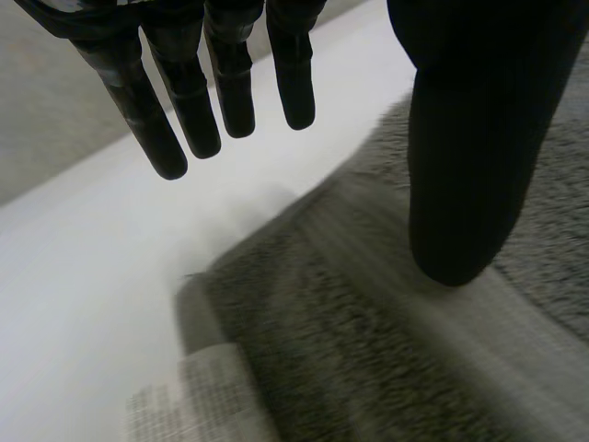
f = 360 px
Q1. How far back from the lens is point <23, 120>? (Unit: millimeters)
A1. Around 513 millimetres.

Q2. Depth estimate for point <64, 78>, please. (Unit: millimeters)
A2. About 517 millimetres from the camera.

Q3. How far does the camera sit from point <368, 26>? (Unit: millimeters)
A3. 557 millimetres.

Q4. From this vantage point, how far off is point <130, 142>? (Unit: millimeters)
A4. 525 millimetres, roughly.

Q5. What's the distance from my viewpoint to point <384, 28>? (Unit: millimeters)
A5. Around 524 millimetres.

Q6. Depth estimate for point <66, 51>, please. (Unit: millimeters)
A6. Estimated at 506 millimetres.

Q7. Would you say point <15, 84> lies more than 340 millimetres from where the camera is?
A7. yes

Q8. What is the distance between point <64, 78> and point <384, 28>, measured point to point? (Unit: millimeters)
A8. 469 millimetres or so.

